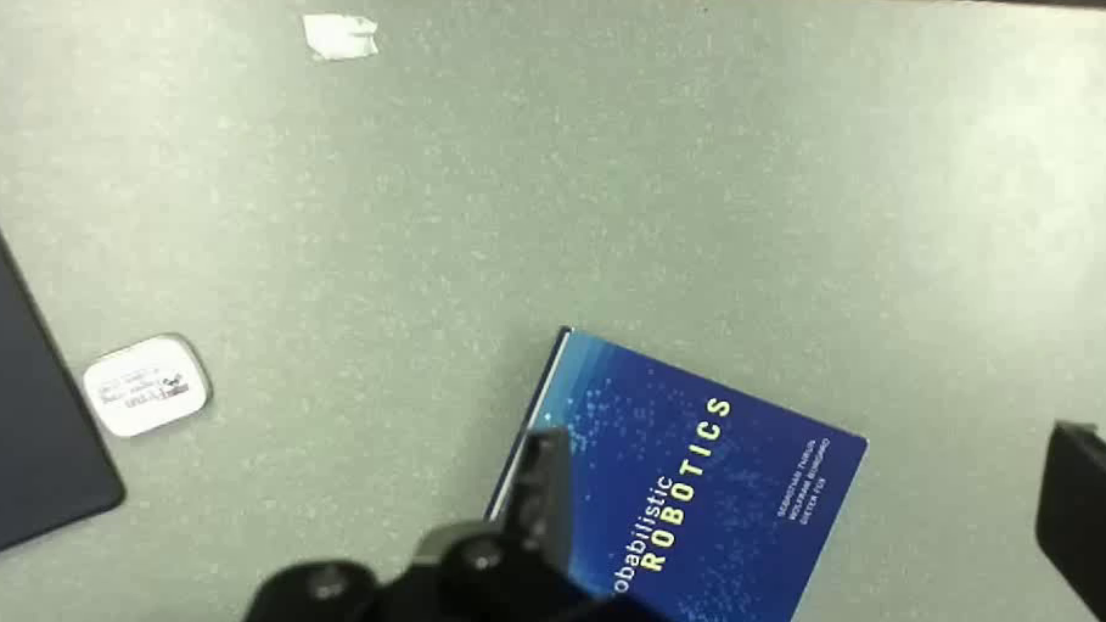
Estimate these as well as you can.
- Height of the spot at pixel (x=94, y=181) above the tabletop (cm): 0.0
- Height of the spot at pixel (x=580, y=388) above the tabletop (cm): 3.7
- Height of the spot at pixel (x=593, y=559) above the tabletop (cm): 3.8
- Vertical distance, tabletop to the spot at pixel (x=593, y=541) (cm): 3.9
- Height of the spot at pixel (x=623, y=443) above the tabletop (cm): 3.9
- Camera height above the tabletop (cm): 58.2
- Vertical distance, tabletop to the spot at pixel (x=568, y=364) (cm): 3.6
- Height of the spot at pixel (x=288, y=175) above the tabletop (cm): 0.0
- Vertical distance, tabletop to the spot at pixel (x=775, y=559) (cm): 4.1
